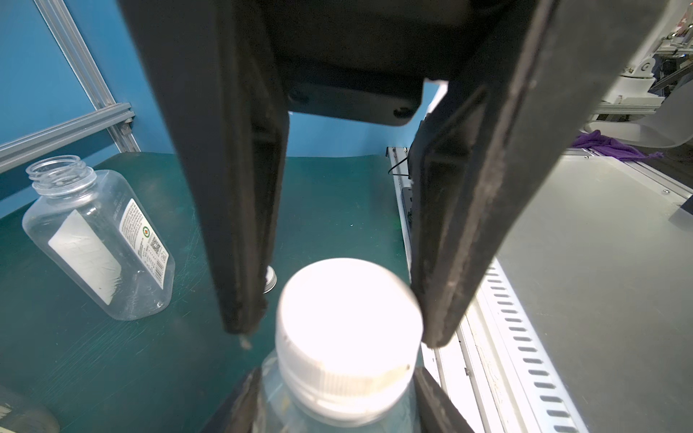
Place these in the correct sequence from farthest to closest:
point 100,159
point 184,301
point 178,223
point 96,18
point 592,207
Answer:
point 100,159, point 96,18, point 592,207, point 178,223, point 184,301

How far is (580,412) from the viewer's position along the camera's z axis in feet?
0.70

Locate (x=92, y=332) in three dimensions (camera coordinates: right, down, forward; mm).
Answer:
(-269, 96, 261)

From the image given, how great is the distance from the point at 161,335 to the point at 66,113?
0.58 m

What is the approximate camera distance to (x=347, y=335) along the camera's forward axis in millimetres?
62

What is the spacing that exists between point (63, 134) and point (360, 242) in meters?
0.62

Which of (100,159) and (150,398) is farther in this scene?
(100,159)

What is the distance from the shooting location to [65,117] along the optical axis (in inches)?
20.09

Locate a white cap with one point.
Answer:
[349, 307]

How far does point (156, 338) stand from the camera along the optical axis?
10.07 inches

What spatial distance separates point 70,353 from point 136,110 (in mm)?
568

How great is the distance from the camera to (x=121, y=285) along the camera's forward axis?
0.786ft

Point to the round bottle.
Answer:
(279, 397)

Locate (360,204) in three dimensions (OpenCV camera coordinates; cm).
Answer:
(3.3, -5.3, 43.6)

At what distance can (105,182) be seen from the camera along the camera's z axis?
22.1 centimetres

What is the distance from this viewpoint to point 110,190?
0.22m

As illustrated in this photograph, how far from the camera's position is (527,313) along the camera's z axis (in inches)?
11.17

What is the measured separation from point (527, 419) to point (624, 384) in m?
0.11
